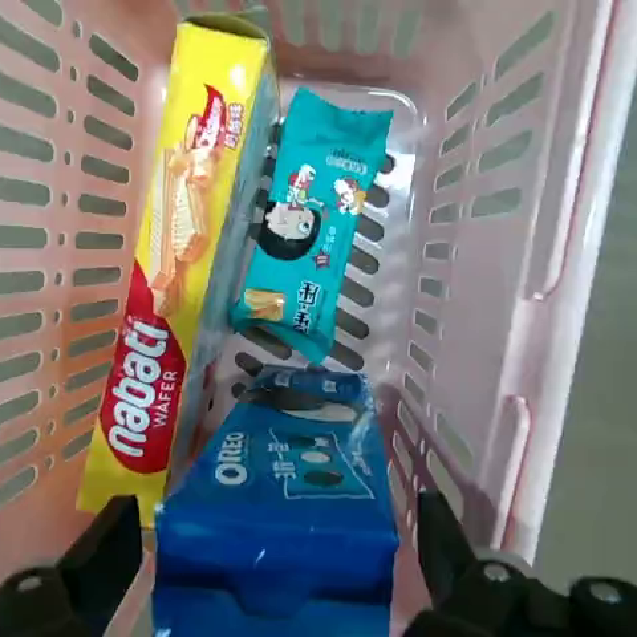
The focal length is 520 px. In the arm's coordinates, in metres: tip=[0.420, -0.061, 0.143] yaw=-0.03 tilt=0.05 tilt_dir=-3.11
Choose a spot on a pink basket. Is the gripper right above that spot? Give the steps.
Pink basket: at (550, 239)
Going straight down, the gripper lands at: (282, 500)
Error right in the picture ≈ 0.073 m
Error up in the picture ≈ 0.078 m
Picture right, in the arm's axes = (cos(yaw), sin(yaw)) = (cos(-0.03), sin(-0.03)) = (1.000, -0.030)
Picture up, in the arm's axes = (-sin(yaw), cos(yaw)) = (0.030, 1.000)
Move = error right × picture right + error up × picture up = 0.073 × (1.000, -0.030) + 0.078 × (0.030, 1.000) = (0.075, 0.076) m
Goal = tip + move = (0.420, -0.061) + (0.075, 0.076) = (0.495, 0.015) m
Length of the move = √(0.075² + 0.076²) = 0.107 m
Lined up (within 0.02 m)? 0.107 ≥ 0.02, so no
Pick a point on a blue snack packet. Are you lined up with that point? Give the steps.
Blue snack packet: at (284, 512)
Going straight down, the gripper lands at: (282, 500)
Error right in the picture ≈ 0.004 m
Error up in the picture ≈ 0.011 m (measured in the arm's xy plane; from this camera angle, the point appears below the landing spot)
Picture right, in the arm's axes = (cos(yaw), sin(yaw)) = (cos(-0.03), sin(-0.03)) = (1.000, -0.030)
Picture up, in the arm's axes = (-sin(yaw), cos(yaw)) = (0.030, 1.000)
Move = error right × picture right + error up × picture up = 0.004 × (1.000, -0.030) + 0.011 × (0.030, 1.000) = (0.004, 0.011) m
Goal = tip + move = (0.420, -0.061) + (0.004, 0.011) = (0.424, -0.050) m
Length of the move = √(0.004² + 0.011²) = 0.012 m
Lined up (within 0.02 m)? 0.012 < 0.02, so yes
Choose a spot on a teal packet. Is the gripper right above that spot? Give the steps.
Teal packet: at (312, 224)
Going straight down, the gripper lands at: (282, 500)
Error right in the picture ≈ 0.004 m
Error up in the picture ≈ 0.089 m
Picture right, in the arm's axes = (cos(yaw), sin(yaw)) = (cos(-0.03), sin(-0.03)) = (1.000, -0.030)
Picture up, in the arm's axes = (-sin(yaw), cos(yaw)) = (0.030, 1.000)
Move = error right × picture right + error up × picture up = 0.004 × (1.000, -0.030) + 0.089 × (0.030, 1.000) = (0.007, 0.089) m
Goal = tip + move = (0.420, -0.061) + (0.007, 0.089) = (0.427, 0.028) m
Length of the move = √(0.007² + 0.089²) = 0.089 m
Lined up (within 0.02 m)? 0.089 ≥ 0.02, so no
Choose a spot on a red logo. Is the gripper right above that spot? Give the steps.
Red logo: at (145, 385)
Going straight down, the gripper lands at: (282, 500)
Error right in the picture ≈ -0.058 m
Error up in the picture ≈ 0.025 m
Picture right, in the arm's axes = (cos(yaw), sin(yaw)) = (cos(-0.03), sin(-0.03)) = (1.000, -0.030)
Picture up, in the arm's axes = (-sin(yaw), cos(yaw)) = (0.030, 1.000)
Move = error right × picture right + error up × picture up = -0.058 × (1.000, -0.030) + 0.025 × (0.030, 1.000) = (-0.057, 0.027) m
Goal = tip + move = (0.420, -0.061) + (-0.057, 0.027) = (0.363, -0.034) m
Length of the move = √((-0.057)² + 0.027²) = 0.063 m
Lined up (within 0.02 m)? 0.063 ≥ 0.02, so no
